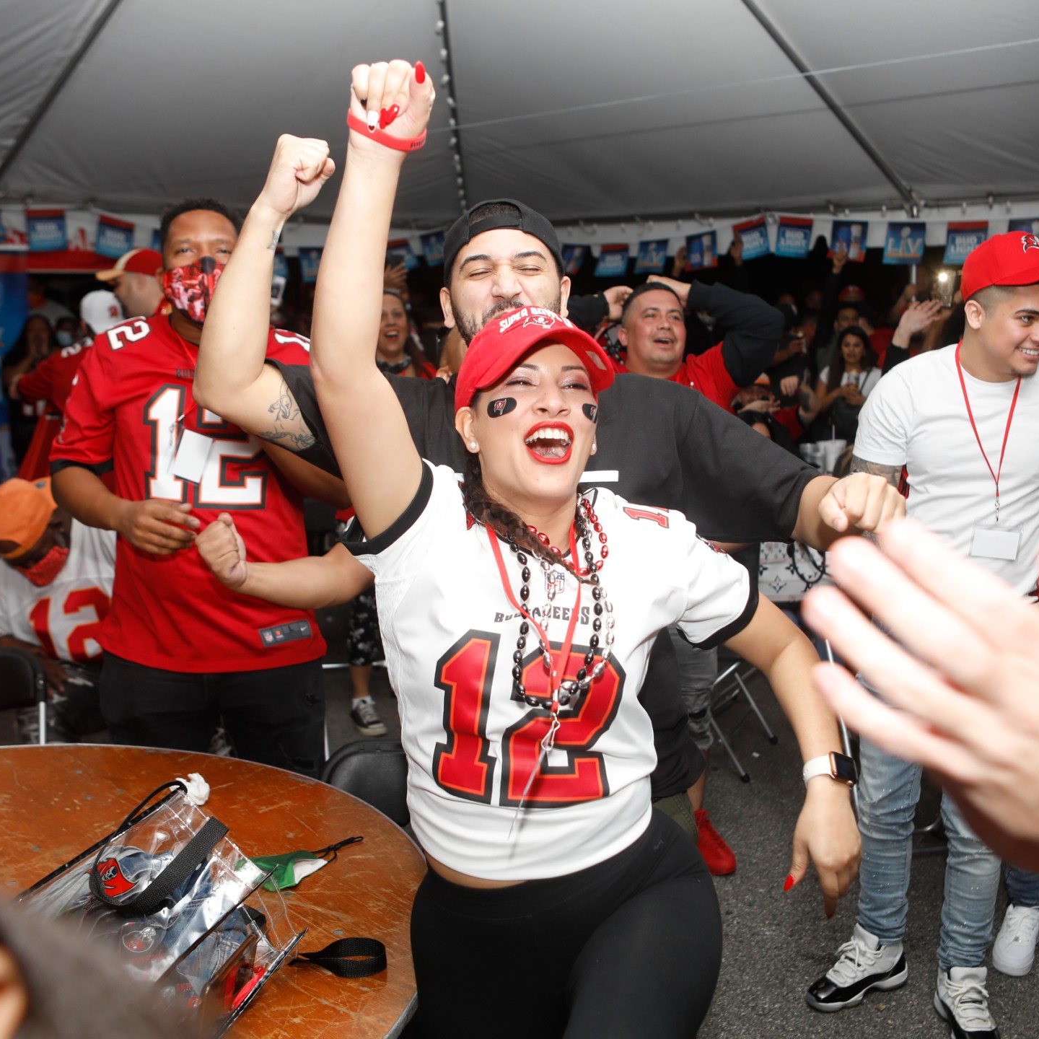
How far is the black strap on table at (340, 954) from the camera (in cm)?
160.0
